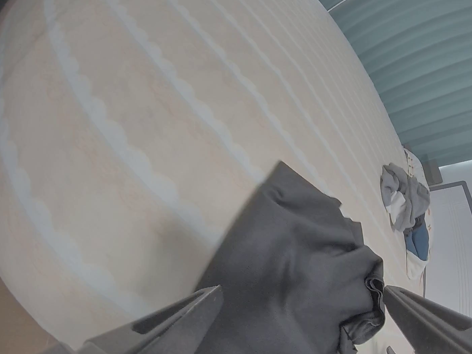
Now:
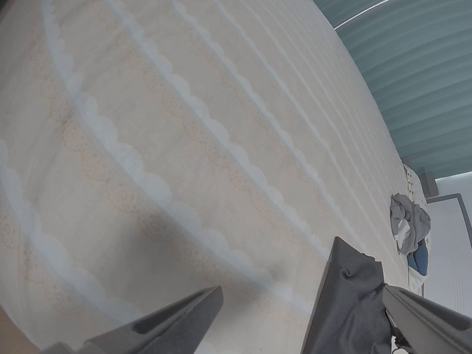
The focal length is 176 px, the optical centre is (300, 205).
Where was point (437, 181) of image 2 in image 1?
[440, 169]
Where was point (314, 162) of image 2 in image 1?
[254, 78]
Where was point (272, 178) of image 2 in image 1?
[185, 74]
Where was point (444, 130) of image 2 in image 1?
[447, 114]
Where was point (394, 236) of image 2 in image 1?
[386, 207]
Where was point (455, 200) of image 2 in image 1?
[460, 188]
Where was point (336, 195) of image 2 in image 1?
[285, 119]
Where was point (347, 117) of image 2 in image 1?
[321, 67]
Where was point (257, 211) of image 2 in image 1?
[152, 95]
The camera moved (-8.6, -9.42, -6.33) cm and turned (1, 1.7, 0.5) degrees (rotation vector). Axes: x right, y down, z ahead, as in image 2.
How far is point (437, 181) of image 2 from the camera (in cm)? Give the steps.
Same point in image 1: (440, 169)
Lens distortion: too large to triangulate
Depth by eye: about 156.0 cm
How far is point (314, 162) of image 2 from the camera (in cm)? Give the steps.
Same point in image 1: (254, 78)
Lens distortion: too large to triangulate
Depth by eye: about 25.3 cm
